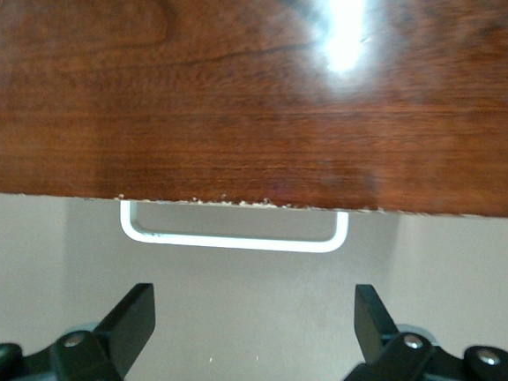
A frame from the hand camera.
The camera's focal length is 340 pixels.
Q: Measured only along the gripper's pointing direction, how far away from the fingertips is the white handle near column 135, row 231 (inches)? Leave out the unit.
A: 9.6
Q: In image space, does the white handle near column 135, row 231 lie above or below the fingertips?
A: above
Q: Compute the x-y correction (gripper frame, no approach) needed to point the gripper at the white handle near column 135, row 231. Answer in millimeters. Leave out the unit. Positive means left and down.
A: 159, 29
